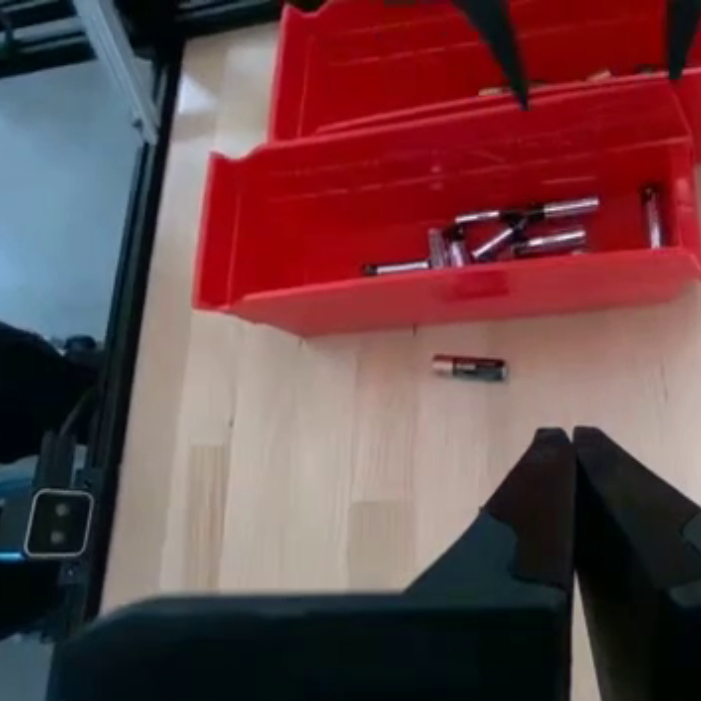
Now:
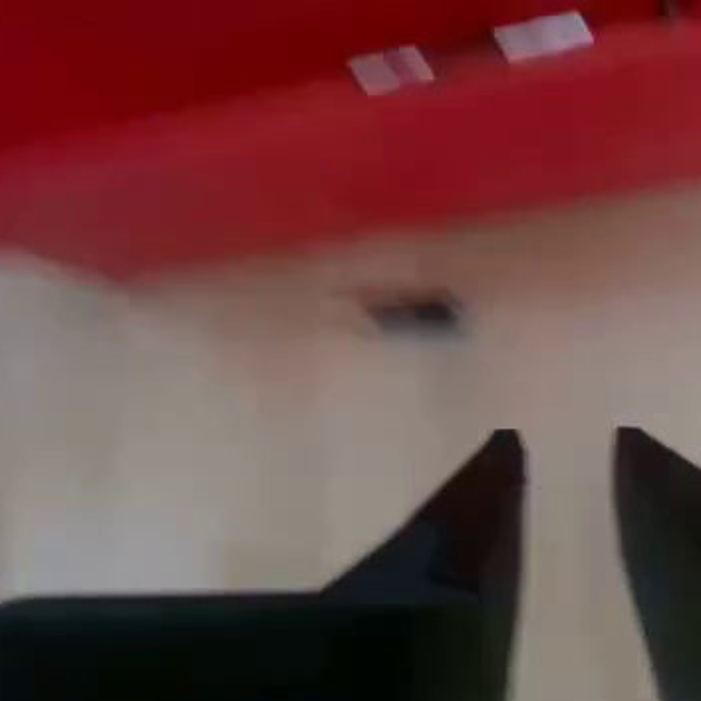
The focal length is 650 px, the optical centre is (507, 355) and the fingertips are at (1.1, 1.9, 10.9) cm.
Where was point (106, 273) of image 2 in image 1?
[300, 334]
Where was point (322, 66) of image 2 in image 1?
[440, 219]
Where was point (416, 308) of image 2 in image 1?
[483, 365]
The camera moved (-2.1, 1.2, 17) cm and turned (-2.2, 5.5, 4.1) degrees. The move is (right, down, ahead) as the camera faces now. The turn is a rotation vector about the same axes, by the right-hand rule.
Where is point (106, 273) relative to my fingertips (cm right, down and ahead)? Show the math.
Same point in image 1: (300, 334)
Lens distortion: small
Without the rotation = (300, 334) rotated by (2.2, -5.5, -4.1) degrees = (227, 325)
Shift in x = 227 − 106 = 121 px
Pixels from centre = 227 − 507 = -280 px
Depth = (focal length × move right − pixels from centre × move ahead) ÷ shift = (650 × (-2.1) − (-280) × 17) ÷ 121 = (-1365 − (-4760)) ÷ 121 = 3395 ÷ 121 = 28.1 cm
Right of the camera ≈ -17.5 cm
Down from the camera ≈ -3.6 cm
From the fingertips = (right, down, depth) − fingertips = (-17.5, -3.6, 28.1) − (1.1, 1.9, 10.9) = (-18.6, -5.5, 17.2) cm
Between the fingers? no
